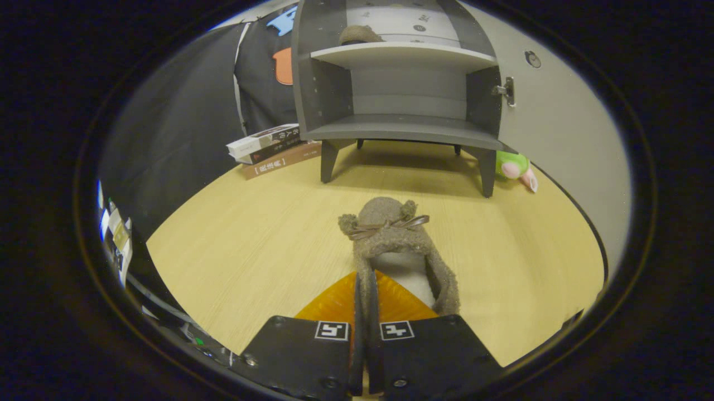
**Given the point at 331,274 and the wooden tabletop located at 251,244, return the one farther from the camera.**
wooden tabletop located at 251,244

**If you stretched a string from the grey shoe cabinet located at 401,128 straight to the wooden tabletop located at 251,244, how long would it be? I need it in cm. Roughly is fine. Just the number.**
34

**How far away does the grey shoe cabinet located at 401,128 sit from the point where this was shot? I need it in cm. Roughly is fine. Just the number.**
27

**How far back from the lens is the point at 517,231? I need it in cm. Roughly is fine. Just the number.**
23

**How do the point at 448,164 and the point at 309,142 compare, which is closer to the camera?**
point at 448,164

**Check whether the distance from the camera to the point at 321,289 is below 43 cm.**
yes

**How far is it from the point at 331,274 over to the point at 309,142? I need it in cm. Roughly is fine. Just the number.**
48

